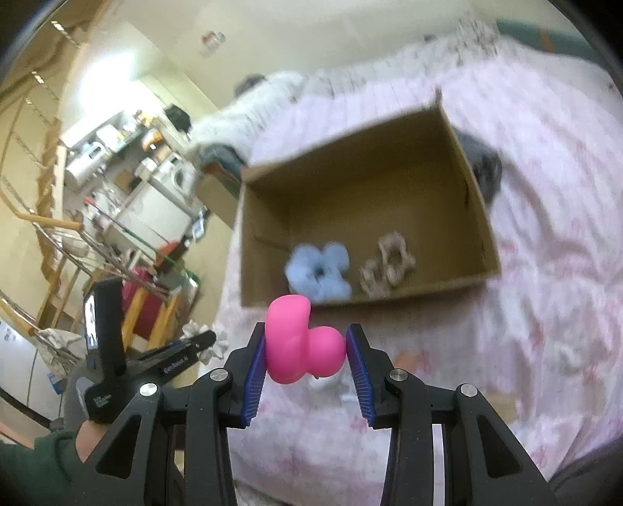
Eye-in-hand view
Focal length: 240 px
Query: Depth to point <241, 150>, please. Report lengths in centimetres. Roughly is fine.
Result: 60
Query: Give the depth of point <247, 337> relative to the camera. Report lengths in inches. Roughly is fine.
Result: 14
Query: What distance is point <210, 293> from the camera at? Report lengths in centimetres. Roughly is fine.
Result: 150
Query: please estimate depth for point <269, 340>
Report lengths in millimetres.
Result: 107
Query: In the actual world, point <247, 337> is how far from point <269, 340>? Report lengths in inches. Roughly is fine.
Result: 10
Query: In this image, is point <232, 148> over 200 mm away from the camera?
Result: Yes.
